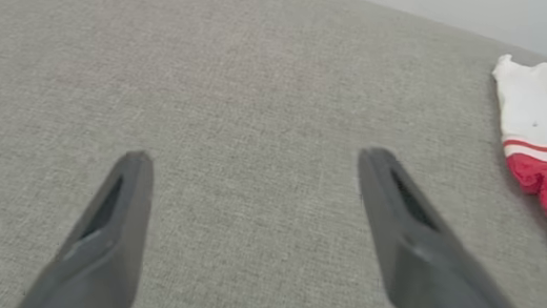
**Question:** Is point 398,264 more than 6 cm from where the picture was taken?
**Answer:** Yes

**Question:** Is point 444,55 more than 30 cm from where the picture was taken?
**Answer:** Yes

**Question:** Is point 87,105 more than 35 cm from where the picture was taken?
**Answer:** No

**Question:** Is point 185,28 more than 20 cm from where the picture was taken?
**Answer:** Yes

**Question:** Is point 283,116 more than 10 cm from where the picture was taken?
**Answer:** Yes

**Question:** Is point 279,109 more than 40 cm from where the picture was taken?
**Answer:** No

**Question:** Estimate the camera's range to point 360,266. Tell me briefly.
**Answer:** About 23.9 cm from the camera.

